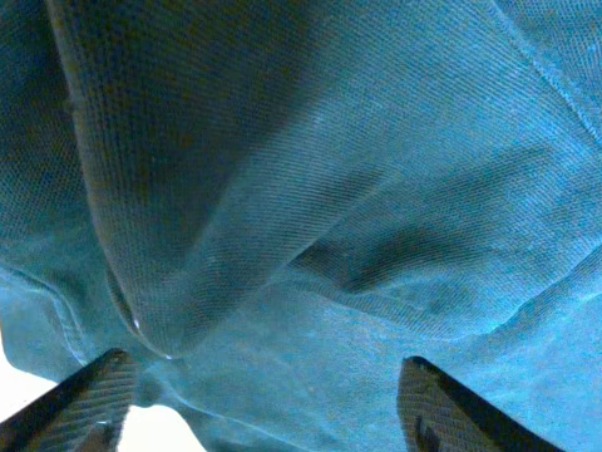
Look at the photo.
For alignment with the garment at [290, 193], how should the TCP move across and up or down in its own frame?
right by 0.7 cm, up by 2.6 cm
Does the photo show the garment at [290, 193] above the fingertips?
yes
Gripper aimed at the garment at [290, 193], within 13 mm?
no
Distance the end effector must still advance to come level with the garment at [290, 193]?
around 4.6 cm
